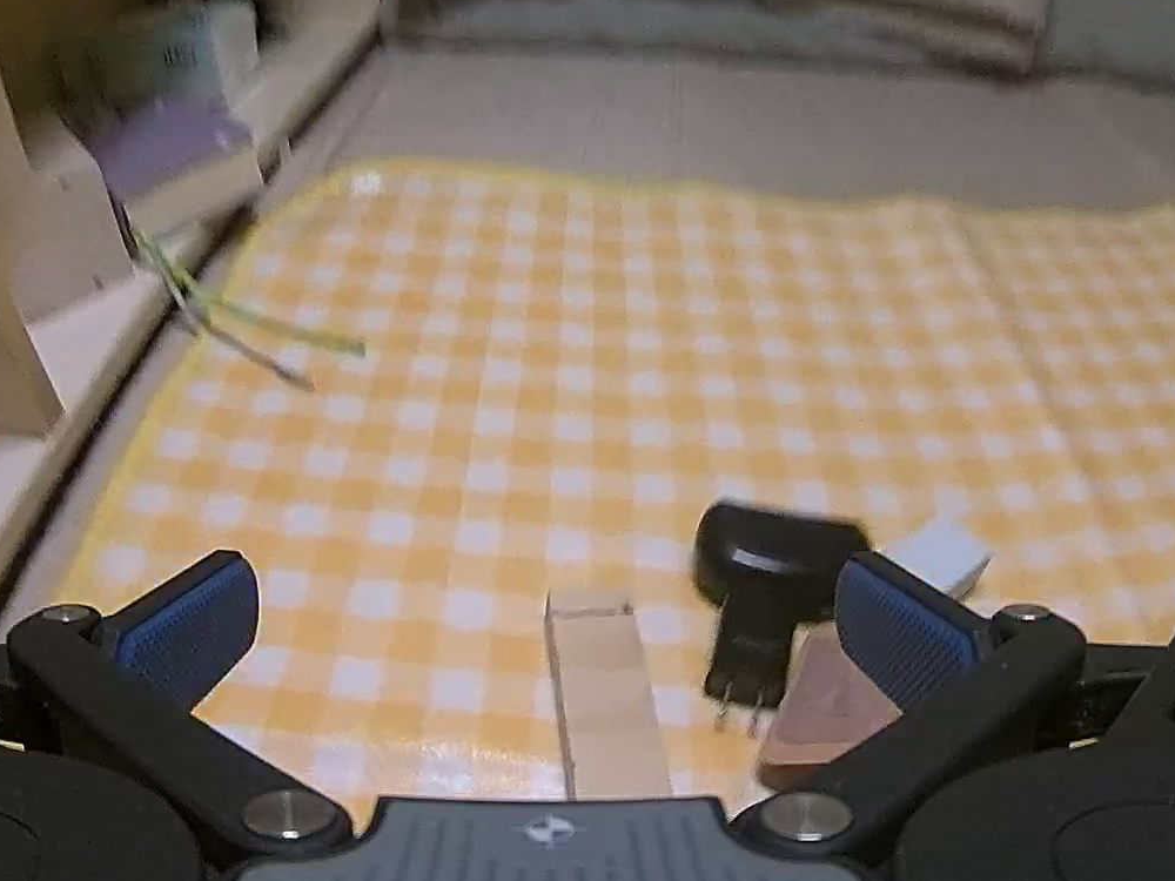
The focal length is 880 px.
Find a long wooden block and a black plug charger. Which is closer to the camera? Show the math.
Long wooden block: at (605, 685), depth ~ 30.2 cm
Black plug charger: at (767, 585), depth ~ 34.1 cm
Compare the depths: 30.2 < 34.1
Answer: long wooden block
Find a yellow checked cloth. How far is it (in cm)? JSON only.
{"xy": [667, 344], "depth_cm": 50.5}
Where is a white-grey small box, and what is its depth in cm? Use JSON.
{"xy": [944, 550], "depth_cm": 35.7}
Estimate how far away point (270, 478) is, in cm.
40.0
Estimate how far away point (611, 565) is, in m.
0.371
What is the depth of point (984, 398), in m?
0.467
